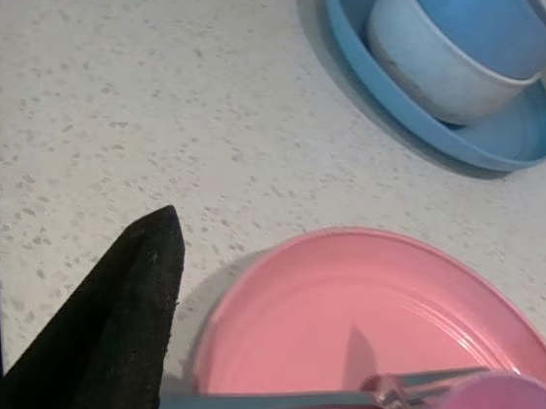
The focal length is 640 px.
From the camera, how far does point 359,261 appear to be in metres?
0.291

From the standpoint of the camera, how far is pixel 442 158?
39.9cm

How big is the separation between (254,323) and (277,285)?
0.83 inches

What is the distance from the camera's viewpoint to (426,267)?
304 mm

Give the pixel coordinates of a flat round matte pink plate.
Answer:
(300,320)

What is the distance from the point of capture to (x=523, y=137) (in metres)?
0.452

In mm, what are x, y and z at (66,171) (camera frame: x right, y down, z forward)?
(-80, -12, 262)

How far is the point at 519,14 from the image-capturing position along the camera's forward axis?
13.75 inches

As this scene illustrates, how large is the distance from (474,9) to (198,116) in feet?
0.546

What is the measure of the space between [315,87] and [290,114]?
0.117ft

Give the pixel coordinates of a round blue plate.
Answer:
(505, 140)

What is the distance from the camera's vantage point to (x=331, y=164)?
34.2 centimetres

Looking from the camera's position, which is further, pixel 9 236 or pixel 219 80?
pixel 219 80

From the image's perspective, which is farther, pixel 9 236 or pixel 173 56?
pixel 173 56

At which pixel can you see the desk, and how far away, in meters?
(134, 86), 0.307 meters

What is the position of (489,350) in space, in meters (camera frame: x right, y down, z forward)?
(0.108, 0.073, 0.304)

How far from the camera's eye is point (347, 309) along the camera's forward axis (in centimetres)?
28.1

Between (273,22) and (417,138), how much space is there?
4.35 inches

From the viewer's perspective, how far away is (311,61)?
1.271 feet
